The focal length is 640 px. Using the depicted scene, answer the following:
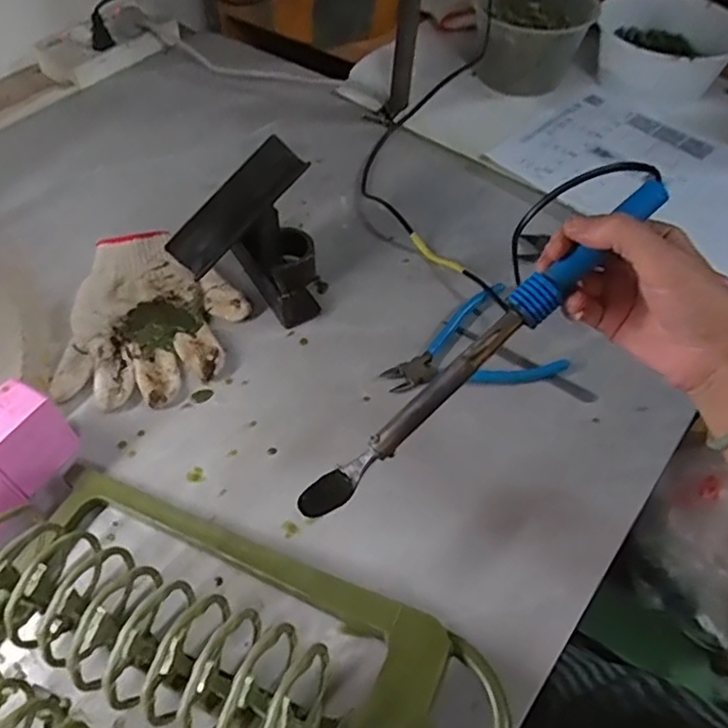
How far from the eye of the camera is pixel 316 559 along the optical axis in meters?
0.44

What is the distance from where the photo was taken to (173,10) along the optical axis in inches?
42.61

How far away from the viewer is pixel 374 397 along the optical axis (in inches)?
20.81

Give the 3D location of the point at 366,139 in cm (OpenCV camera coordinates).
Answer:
(0.4, -27.6, 78.7)

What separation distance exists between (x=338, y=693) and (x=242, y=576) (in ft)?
0.32

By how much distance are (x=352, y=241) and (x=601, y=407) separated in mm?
292

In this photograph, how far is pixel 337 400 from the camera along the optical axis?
1.748 feet

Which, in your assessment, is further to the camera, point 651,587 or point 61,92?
point 651,587

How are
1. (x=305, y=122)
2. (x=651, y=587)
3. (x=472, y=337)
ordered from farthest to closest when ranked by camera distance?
1. (x=651, y=587)
2. (x=305, y=122)
3. (x=472, y=337)

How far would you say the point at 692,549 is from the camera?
0.92m

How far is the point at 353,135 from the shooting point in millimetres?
803

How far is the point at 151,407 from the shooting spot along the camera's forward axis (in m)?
0.52

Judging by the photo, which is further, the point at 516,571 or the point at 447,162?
the point at 447,162

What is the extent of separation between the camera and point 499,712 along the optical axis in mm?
355

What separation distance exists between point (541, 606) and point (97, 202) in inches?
23.50

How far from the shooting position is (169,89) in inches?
33.39

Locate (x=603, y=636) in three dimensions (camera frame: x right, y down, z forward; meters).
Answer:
(0.424, 0.482, 1.134)

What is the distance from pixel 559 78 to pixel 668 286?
0.57 m

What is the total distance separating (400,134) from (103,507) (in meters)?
0.56

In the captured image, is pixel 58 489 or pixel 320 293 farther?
pixel 320 293

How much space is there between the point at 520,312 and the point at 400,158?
17.36 inches

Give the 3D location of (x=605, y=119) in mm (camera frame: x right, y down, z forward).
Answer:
(296, -300, 788)

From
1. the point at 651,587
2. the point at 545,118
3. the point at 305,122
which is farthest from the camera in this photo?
the point at 651,587
